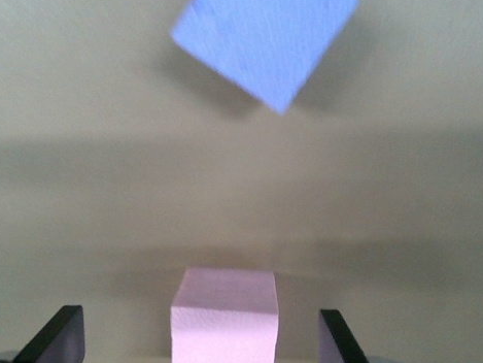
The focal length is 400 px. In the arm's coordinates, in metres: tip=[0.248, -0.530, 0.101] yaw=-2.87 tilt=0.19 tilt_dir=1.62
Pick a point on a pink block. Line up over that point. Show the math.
Pink block: at (225, 308)
Where the gripper would land: (217, 226)
Error right in the image ≈ 0.006 m
Error up in the image ≈ -0.026 m
Image right, in the arm's axes = (cos(yaw), sin(yaw)) = (cos(-2.87), sin(-2.87)) = (-0.963, -0.268)
Image up, in the arm's axes = (-sin(yaw), cos(yaw)) = (0.268, -0.963)
Move = error right · image right + error up · image up = 0.006 · (-0.963, -0.268) + (-0.026) · (0.268, -0.963) = (-0.013, 0.023) m
New position = tip + move = (0.248, -0.530) + (-0.013, 0.023) = (0.235, -0.507) m
Distance to move = √((-0.013)² + 0.023²) = 0.026 m
Lined up before the move (within 0.02 m)? 0.026 ≥ 0.02, so no
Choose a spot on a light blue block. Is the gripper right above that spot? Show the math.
Light blue block: at (266, 11)
Where the gripper would land: (217, 226)
Error right in the image ≈ 0.028 m
Error up in the image ≈ 0.126 m
Image right, in the arm's axes = (cos(yaw), sin(yaw)) = (cos(-2.87), sin(-2.87)) = (-0.963, -0.268)
Image up, in the arm's axes = (-sin(yaw), cos(yaw)) = (0.268, -0.963)
Move = error right · image right + error up · image up = 0.028 · (-0.963, -0.268) + 0.126 · (0.268, -0.963) = (0.007, -0.129) m
New position = tip + move = (0.248, -0.530) + (0.007, -0.129) = (0.255, -0.659) m
Distance to move = √(0.007² + (-0.129)²) = 0.129 m
Lined up (within 0.02 m)? 0.129 ≥ 0.02, so no
